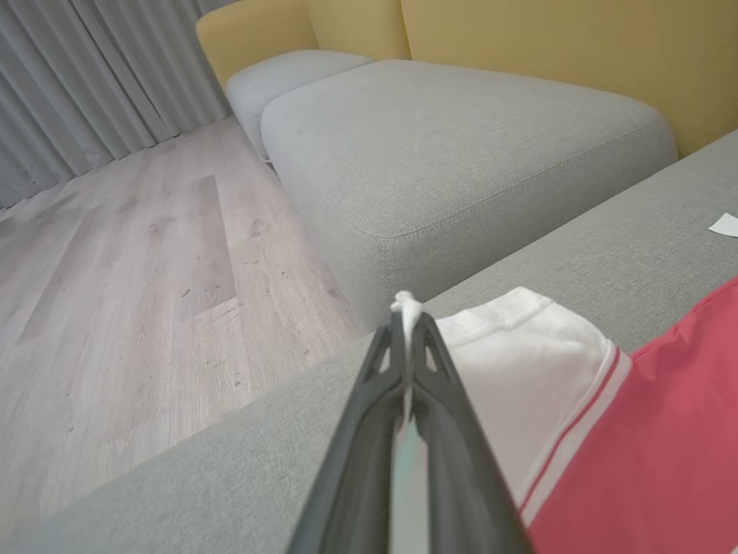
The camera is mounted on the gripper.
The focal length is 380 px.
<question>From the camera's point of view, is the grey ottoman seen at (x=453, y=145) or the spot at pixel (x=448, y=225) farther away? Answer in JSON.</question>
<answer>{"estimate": "grey ottoman seen at (x=453, y=145)"}</answer>
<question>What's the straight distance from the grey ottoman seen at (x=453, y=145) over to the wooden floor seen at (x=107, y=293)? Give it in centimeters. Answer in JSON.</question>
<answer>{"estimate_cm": 129.8}</answer>
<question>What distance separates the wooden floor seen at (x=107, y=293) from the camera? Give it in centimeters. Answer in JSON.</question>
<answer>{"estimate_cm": 134.0}</answer>
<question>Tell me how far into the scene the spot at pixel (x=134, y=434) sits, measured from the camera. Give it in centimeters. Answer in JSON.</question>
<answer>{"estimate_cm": 80.7}</answer>
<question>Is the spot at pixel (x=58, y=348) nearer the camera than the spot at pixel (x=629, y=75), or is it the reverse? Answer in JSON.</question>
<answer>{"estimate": "spot at pixel (x=629, y=75)"}</answer>
